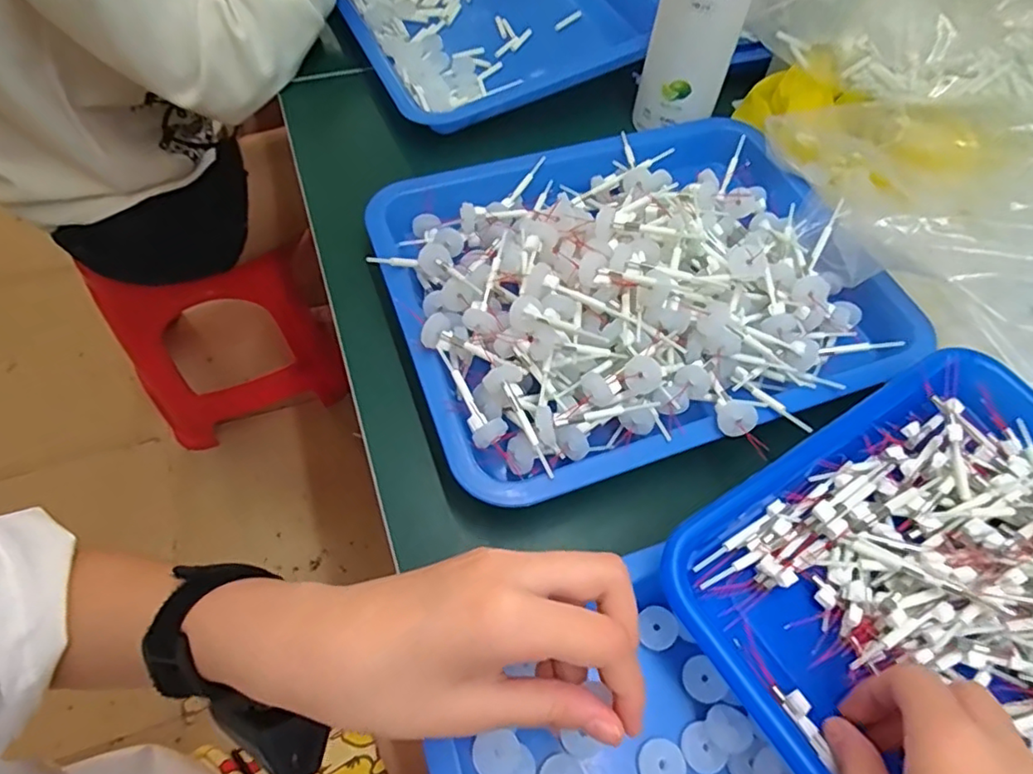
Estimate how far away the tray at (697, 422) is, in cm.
39.6
